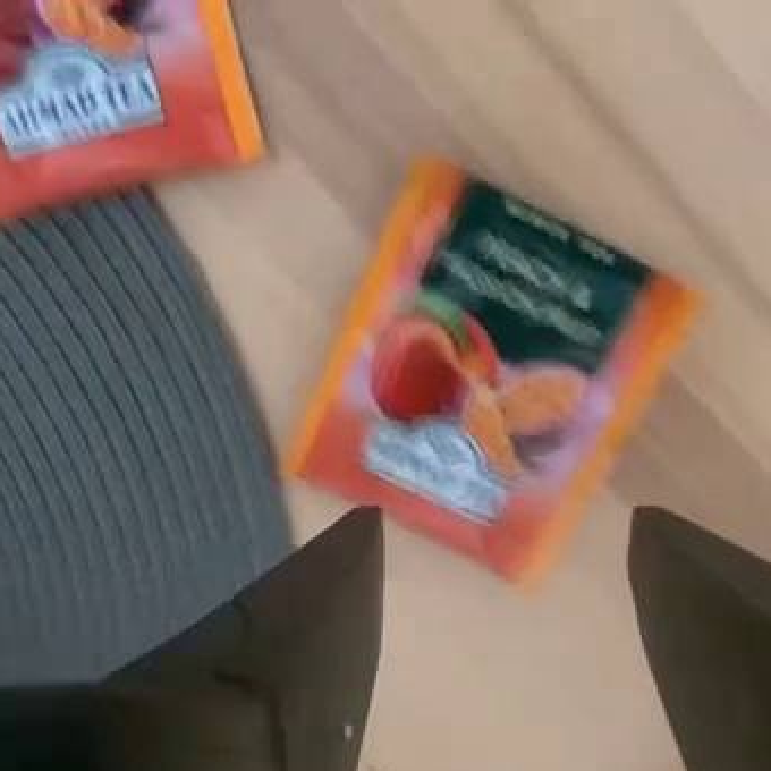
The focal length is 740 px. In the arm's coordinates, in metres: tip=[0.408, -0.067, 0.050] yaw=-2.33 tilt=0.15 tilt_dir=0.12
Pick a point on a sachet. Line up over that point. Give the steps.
Sachet: pixel (486, 373)
Going straight down, the gripper lands at: (520, 437)
Error right in the picture ≈ -0.007 m
Error up in the picture ≈ 0.014 m
Picture right, in the arm's axes = (cos(yaw), sin(yaw)) = (cos(-2.33), sin(-2.33)) = (-0.688, -0.725)
Picture up, in the arm's axes = (-sin(yaw), cos(yaw)) = (0.725, -0.688)
Move = error right · picture right + error up · picture up = -0.007 · (-0.688, -0.725) + 0.014 · (0.725, -0.688) = (0.015, -0.005) m
Target = tip + move = (0.408, -0.067) + (0.015, -0.005) = (0.423, -0.072) m
Distance to move = √(0.015² + (-0.005)²) = 0.016 m
Lined up to begin with (within 0.02 m)? 0.016 < 0.02, so yes
